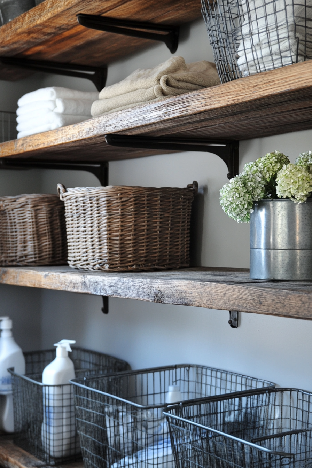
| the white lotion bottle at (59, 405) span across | 0.08 meters |
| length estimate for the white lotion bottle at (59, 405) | 0.30 meters |
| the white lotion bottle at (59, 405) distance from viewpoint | 2.15 meters |
